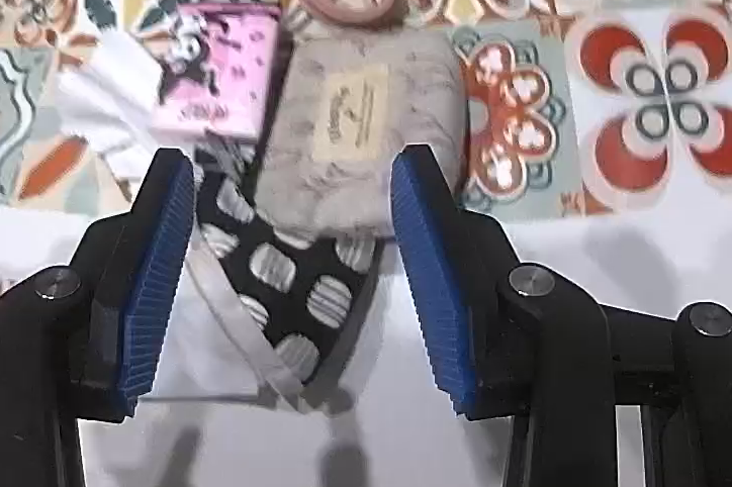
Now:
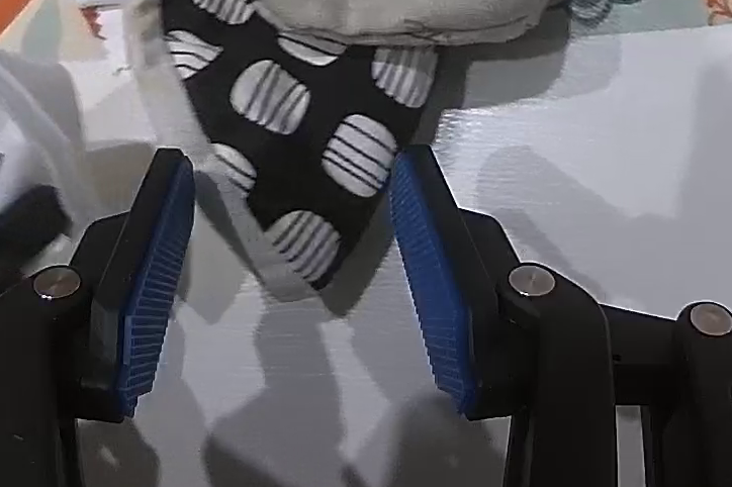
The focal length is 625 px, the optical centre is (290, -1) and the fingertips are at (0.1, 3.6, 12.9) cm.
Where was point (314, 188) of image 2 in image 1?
[302, 322]
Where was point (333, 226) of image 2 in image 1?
[315, 345]
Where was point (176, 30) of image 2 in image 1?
[206, 224]
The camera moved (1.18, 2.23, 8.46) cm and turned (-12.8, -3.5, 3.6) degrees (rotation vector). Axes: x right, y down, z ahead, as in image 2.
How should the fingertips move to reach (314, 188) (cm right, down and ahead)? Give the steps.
Match in image 1: (302, 322)
Lens distortion: too large to triangulate
Depth by eye ≈ 13.0 cm
Right of the camera ≈ 0.5 cm
Down from the camera ≈ 4.1 cm
Offset = (right, down, depth) - fingertips = (0.5, 4.1, 13.0) - (0.1, 3.6, 12.9) = (0.4, 0.5, 0.1) cm
Between the fingers? yes
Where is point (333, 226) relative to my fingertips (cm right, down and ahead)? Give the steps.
Match in image 1: (315, 345)
Lens distortion: too large to triangulate
Depth by eye ≈ 13.1 cm
Right of the camera ≈ 0.9 cm
Down from the camera ≈ 5.0 cm
Offset = (right, down, depth) - fingertips = (0.9, 5.0, 13.1) - (0.1, 3.6, 12.9) = (0.8, 1.4, 0.2) cm
Between the fingers? maybe
